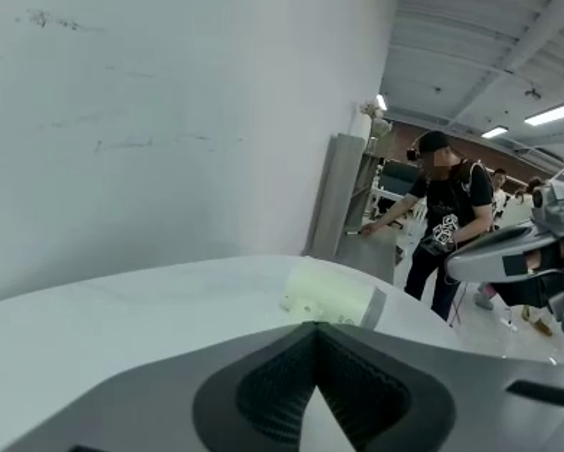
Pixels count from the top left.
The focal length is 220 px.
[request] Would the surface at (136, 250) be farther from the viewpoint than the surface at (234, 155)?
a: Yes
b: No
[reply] b
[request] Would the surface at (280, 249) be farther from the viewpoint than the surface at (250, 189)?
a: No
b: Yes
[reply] b
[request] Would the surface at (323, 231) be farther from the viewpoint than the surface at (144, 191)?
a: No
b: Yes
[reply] b
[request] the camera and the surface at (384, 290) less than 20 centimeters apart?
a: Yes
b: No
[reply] b
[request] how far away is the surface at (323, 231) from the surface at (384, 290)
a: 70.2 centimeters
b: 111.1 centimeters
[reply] a
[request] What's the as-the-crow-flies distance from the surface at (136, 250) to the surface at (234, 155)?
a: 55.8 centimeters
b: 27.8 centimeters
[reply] b
